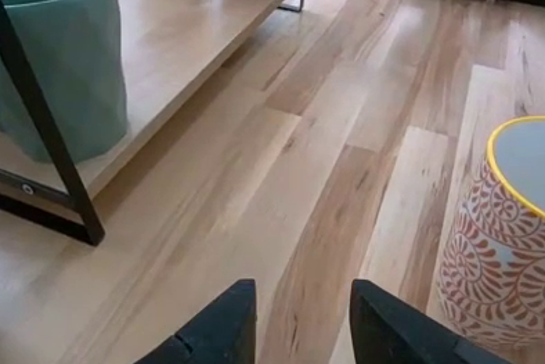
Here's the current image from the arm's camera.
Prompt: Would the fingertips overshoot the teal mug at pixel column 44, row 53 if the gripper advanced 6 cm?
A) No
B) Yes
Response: A)

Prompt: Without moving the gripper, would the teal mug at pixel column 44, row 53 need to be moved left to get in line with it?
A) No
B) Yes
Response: A)

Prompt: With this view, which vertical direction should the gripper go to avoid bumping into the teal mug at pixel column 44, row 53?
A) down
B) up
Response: A)

